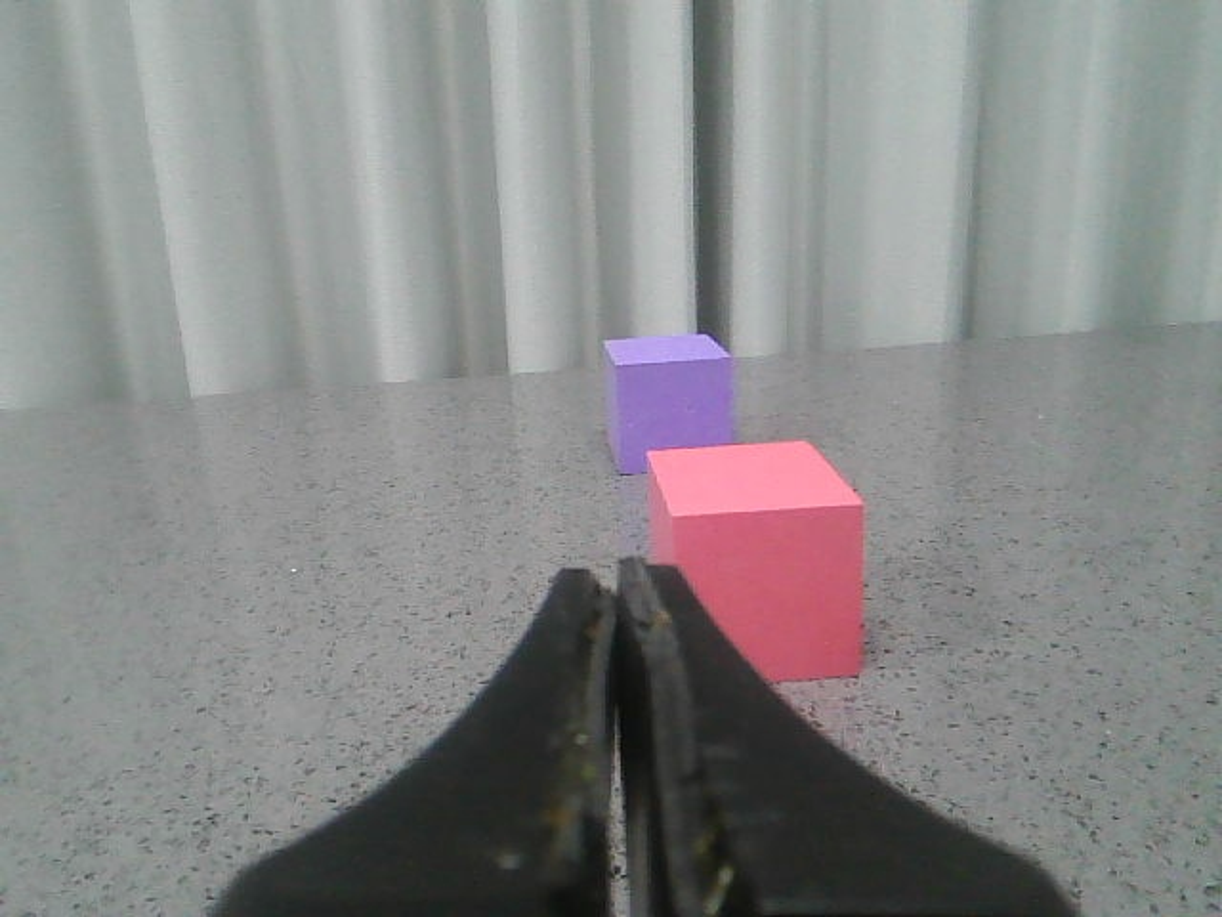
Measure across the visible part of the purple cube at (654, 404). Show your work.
Actual size ≈ 6.5 cm
Endpoints: (608, 407), (732, 400)
Apparent size = √((732 - 608)² + (407 - 400)²) = 124 px
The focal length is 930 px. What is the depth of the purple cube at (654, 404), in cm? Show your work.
Distance from the camera = focal length · actual size / apparent size = 930 · 6.5 / 124 = 48.8 cm
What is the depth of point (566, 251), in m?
0.71
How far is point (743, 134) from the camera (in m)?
0.70
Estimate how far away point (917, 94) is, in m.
0.70
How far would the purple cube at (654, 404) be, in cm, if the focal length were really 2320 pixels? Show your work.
Distance from the camera = focal length · actual size / apparent size = 2320 · 6.5 / 124 = 121.6 cm
